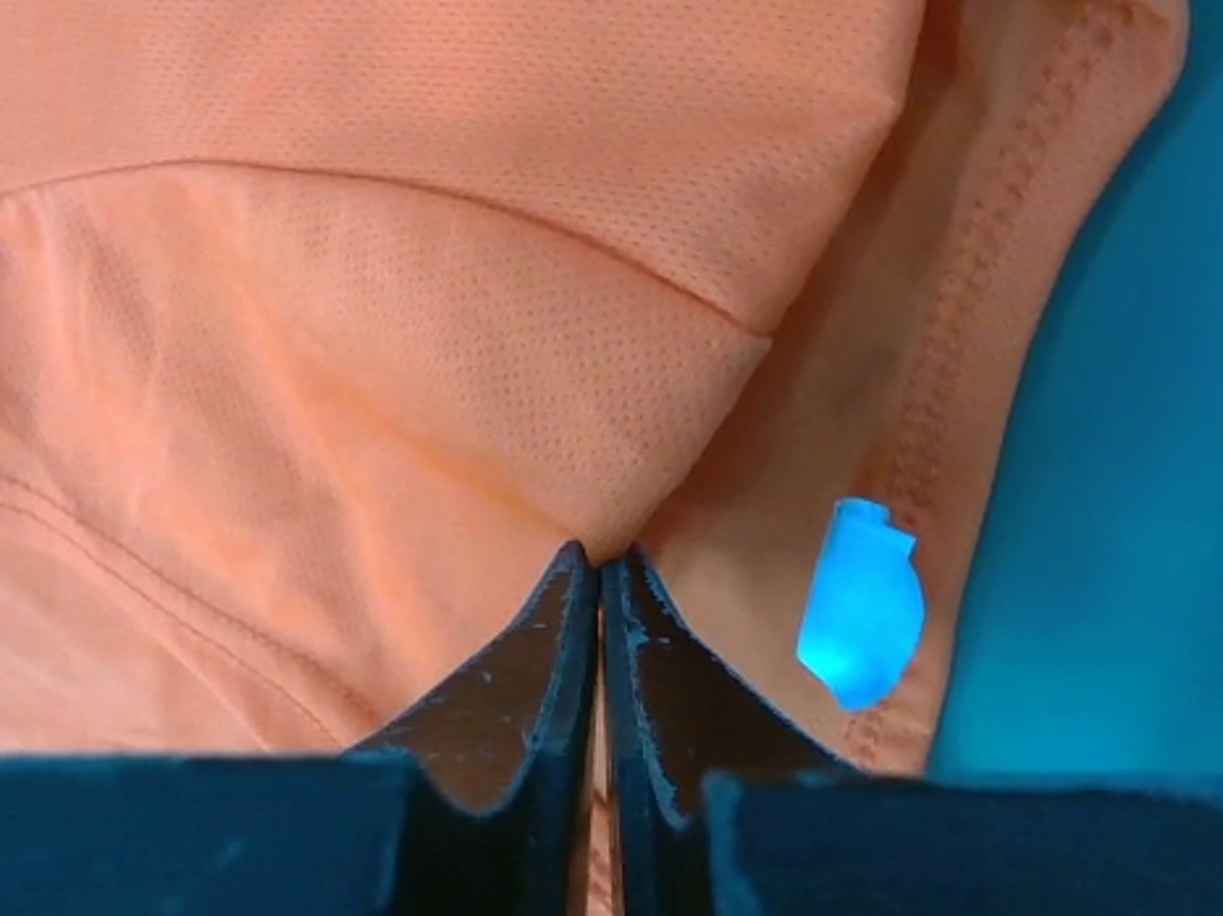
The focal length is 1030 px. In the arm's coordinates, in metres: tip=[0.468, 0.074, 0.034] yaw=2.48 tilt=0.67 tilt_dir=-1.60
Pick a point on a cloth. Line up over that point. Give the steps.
Cloth: at (368, 308)
Going straight down, the gripper lands at: (631, 531)
Gap right in the picture ≈ -0.036 m
Gap up in the picture ≈ 0.034 m
Picture right, in the arm's axes = (cos(yaw), sin(yaw)) = (cos(2.48), sin(2.48)) = (-0.789, 0.614)
Picture up, in the arm's axes = (-sin(yaw), cos(yaw)) = (-0.614, -0.789)
Move = gap right × picture right + gap up × picture up = -0.036 × (-0.789, 0.614) + 0.034 × (-0.614, -0.789) = (0.008, -0.049) m
New position = tip + move = (0.468, 0.074) + (0.008, -0.049) = (0.476, 0.025) m
Distance to move = √(0.008² + (-0.049)²) = 0.050 m
Lined up before moving (within 0.02 m)? 0.050 ≥ 0.02, so no
